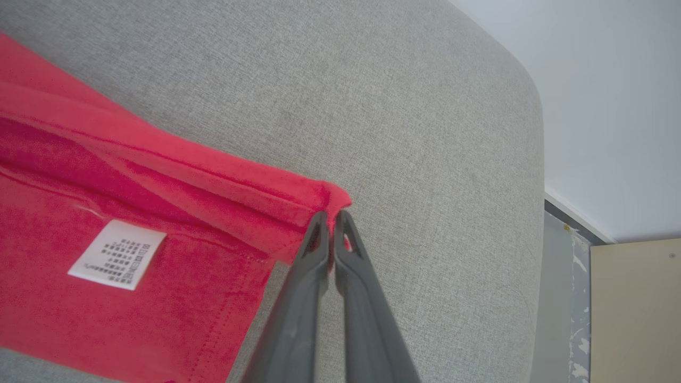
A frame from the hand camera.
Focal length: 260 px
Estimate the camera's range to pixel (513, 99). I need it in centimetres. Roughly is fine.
32 cm
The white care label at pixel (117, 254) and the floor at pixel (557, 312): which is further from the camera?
the floor
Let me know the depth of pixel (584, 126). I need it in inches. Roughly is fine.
21 in
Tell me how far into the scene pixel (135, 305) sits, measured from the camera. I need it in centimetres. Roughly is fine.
12 cm
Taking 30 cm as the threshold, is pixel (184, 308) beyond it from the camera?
nope
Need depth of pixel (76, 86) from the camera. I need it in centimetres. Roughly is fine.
13 cm
